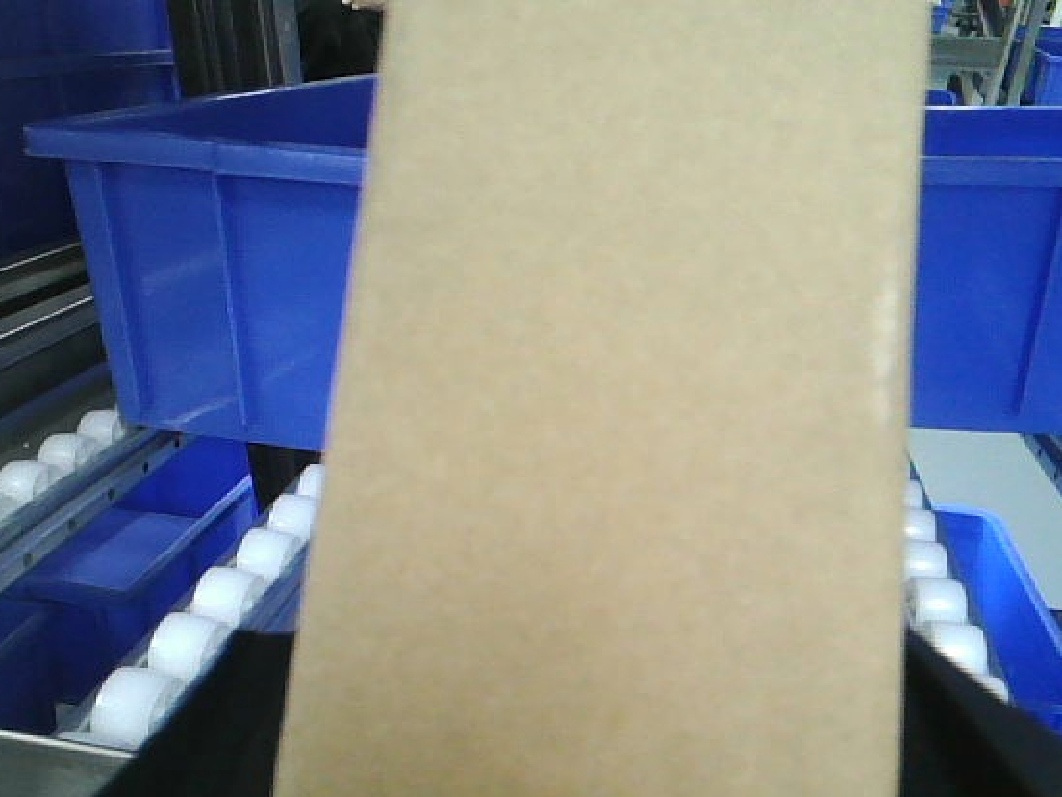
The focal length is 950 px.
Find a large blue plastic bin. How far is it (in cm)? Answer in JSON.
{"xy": [216, 203], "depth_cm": 48.1}
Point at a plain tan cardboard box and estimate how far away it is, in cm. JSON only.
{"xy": [597, 678], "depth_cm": 7.6}
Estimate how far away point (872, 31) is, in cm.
8.0
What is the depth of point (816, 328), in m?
0.077
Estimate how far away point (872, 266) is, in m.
0.077
